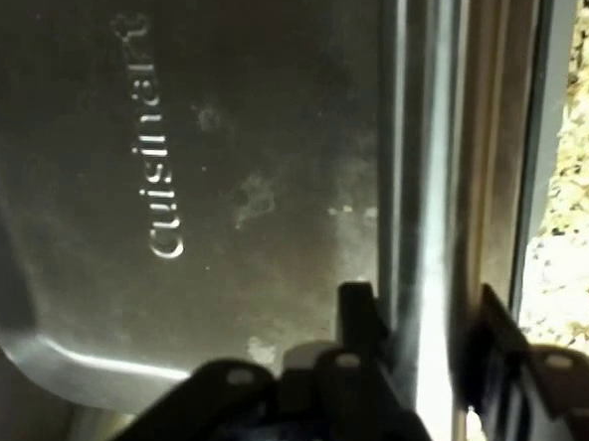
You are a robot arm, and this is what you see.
The distance from the camera to pixel (x=406, y=46) is 4.9 inches.
Measured from the camera, the bar located at (x=437, y=114) is 5.0 inches away.
The real-world distance between pixel (x=392, y=249) and the bar located at (x=437, y=114) is approximately 1.1 inches.
